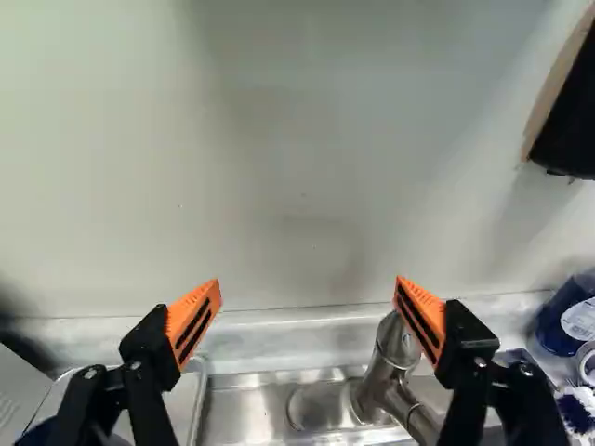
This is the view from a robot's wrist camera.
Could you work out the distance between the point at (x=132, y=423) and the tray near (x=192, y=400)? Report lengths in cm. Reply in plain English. The distance separating the point at (x=132, y=423) and the tray near (x=192, y=400) is roughly 34 centimeters.
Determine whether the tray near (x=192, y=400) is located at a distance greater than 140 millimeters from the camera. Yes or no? yes
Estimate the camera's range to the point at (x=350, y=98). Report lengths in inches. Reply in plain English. The distance between the lens and the point at (x=350, y=98) is 8 inches.
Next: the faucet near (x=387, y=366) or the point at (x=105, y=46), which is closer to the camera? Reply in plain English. From the camera's viewpoint, the closer of the faucet near (x=387, y=366) and the point at (x=105, y=46) is the point at (x=105, y=46).
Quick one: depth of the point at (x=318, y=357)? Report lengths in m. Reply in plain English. The estimated depth of the point at (x=318, y=357) from the camera is 0.39 meters.
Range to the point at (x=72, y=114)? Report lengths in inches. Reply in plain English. Along the camera's viewing axis, the point at (x=72, y=114) is 7 inches out.
